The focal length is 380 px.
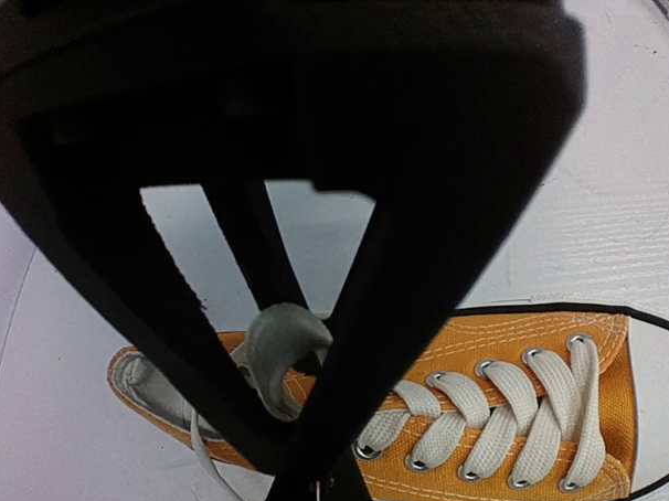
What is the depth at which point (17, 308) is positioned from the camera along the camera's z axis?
35.9 cm

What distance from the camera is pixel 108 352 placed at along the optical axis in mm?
251

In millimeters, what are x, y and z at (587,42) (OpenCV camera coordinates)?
(184, -147, 199)

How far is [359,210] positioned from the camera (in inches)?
8.46

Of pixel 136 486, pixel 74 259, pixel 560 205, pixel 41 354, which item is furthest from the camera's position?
pixel 41 354

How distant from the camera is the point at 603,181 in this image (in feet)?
0.533

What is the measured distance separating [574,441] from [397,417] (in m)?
0.057

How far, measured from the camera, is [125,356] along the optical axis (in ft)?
0.466

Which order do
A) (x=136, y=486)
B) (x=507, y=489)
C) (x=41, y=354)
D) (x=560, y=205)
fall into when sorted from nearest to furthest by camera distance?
(x=507, y=489) → (x=560, y=205) → (x=136, y=486) → (x=41, y=354)

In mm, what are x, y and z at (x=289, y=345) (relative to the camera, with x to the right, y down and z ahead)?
(-11, 23, 89)

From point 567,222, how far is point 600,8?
0.209 metres

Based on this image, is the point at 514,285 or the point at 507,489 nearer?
the point at 507,489

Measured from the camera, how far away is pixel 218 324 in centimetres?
22.1

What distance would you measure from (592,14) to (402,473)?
1.078ft

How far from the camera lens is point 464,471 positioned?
95mm

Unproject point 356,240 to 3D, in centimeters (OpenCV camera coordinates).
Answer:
(1.2, -0.6, 20.7)

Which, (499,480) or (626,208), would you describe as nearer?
(499,480)

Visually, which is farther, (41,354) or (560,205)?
(41,354)

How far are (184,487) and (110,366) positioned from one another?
0.325 ft

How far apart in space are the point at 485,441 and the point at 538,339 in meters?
0.043

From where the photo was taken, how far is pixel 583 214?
0.161 meters

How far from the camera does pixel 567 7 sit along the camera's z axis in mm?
219

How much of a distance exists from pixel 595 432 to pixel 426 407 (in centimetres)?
5.4
